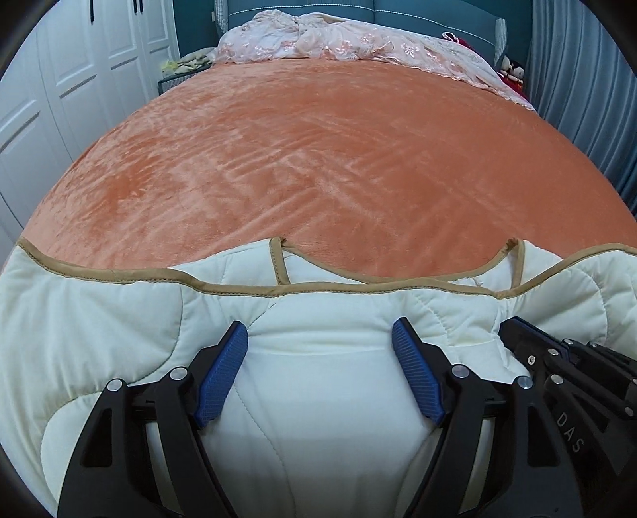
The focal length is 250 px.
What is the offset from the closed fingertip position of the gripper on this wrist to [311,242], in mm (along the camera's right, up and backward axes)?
(-4, 46, -31)

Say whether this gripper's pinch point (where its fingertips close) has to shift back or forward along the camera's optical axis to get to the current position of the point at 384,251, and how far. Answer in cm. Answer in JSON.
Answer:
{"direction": "forward", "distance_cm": 2.8}

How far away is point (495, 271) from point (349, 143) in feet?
0.643

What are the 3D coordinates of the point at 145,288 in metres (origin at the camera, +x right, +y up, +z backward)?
(-0.085, -0.015, -0.099)

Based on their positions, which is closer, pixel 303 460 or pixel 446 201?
pixel 303 460

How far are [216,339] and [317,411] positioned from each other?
58mm

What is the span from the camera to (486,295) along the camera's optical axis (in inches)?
4.78

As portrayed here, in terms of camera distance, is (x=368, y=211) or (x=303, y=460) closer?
(x=303, y=460)

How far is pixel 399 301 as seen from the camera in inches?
4.72

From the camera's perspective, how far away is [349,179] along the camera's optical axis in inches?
8.10

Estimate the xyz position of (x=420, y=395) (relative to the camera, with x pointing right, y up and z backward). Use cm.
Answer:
(3.8, -5.1, -7.6)

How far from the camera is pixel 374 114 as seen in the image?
31.1 centimetres

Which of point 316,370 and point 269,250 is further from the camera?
point 269,250

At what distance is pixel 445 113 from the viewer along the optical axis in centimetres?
35.5

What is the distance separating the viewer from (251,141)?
25.6 centimetres

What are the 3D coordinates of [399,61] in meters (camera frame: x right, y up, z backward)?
(0.368, 0.888, -0.794)

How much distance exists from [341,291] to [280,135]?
22.0 cm

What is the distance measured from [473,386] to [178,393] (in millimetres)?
95

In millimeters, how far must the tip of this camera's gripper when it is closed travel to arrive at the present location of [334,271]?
33

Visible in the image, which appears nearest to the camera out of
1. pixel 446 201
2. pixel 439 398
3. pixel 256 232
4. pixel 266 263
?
pixel 439 398

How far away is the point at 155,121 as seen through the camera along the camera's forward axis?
350mm

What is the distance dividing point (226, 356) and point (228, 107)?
42.0 centimetres

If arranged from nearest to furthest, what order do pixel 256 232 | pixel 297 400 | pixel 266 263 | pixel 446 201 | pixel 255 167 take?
pixel 297 400
pixel 266 263
pixel 256 232
pixel 446 201
pixel 255 167

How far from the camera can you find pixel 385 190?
19.7 centimetres

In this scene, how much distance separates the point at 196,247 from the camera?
159 mm

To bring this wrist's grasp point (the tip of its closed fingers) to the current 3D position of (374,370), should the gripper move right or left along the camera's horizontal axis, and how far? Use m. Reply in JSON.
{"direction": "right", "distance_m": 0.024}

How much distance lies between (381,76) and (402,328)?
721 millimetres
